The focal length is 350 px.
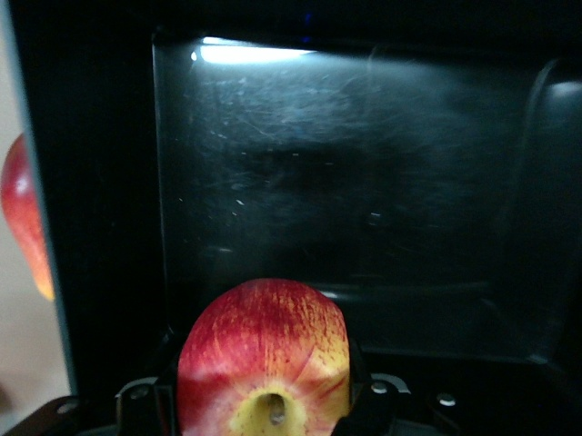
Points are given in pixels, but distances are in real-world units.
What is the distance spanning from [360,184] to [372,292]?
82 mm

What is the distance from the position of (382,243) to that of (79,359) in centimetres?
19.0

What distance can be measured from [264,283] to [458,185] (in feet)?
0.506

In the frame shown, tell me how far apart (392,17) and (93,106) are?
147mm

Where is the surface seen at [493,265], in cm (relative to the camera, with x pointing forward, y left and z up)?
(24.6, -14.0, -3.1)

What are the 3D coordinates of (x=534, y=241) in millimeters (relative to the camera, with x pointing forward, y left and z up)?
(239, -164, -13)

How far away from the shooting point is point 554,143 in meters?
0.218

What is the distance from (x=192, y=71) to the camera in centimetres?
21.1

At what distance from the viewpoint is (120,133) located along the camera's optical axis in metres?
0.185

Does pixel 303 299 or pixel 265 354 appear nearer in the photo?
pixel 265 354

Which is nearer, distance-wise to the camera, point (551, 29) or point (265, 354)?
point (265, 354)

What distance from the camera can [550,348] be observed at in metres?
0.262

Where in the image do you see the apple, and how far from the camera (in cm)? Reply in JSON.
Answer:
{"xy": [264, 354], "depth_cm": 11.5}

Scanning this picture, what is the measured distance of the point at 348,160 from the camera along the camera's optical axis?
0.743 ft

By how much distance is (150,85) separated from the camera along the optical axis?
0.210m

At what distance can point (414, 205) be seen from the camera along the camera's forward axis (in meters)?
0.235

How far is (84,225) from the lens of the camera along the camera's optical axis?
16.6 centimetres

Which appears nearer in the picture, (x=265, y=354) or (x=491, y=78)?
(x=265, y=354)
